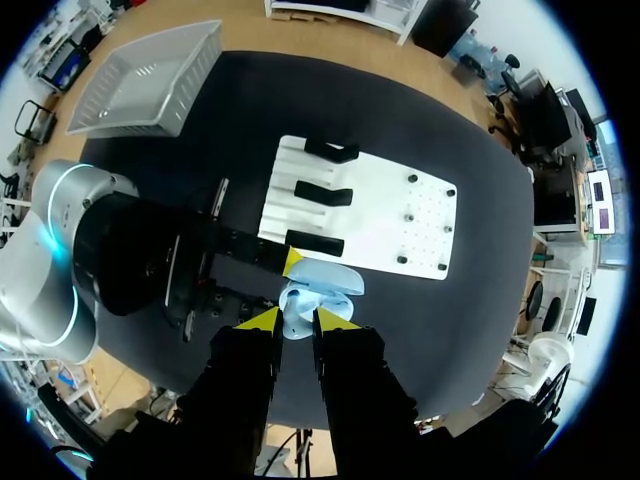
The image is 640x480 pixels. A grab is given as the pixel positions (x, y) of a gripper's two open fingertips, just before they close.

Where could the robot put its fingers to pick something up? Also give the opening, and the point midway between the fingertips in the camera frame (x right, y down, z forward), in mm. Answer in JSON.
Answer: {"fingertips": [[326, 167], [331, 141]], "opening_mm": 41, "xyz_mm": [30, -106, 267]}

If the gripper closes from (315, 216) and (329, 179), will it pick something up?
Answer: Yes

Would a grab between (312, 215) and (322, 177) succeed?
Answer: Yes

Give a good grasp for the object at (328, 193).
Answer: [[317, 212], [324, 181]]

